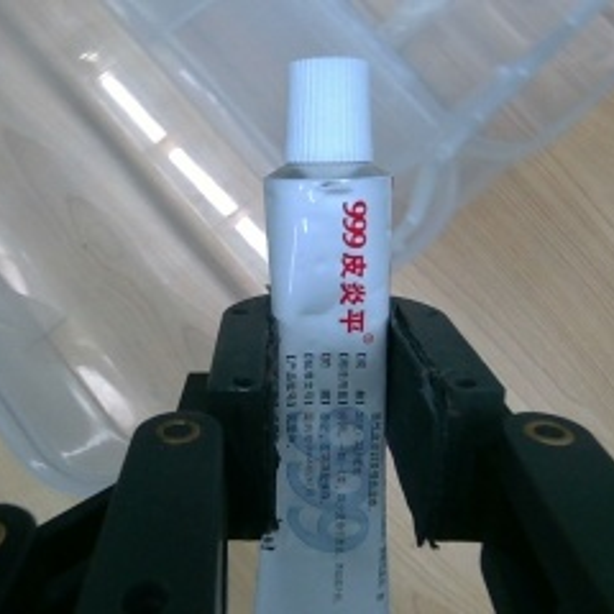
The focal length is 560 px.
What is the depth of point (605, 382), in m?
0.29
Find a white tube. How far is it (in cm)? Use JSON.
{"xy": [328, 190], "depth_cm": 8.9}
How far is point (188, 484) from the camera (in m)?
0.06
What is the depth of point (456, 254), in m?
0.30
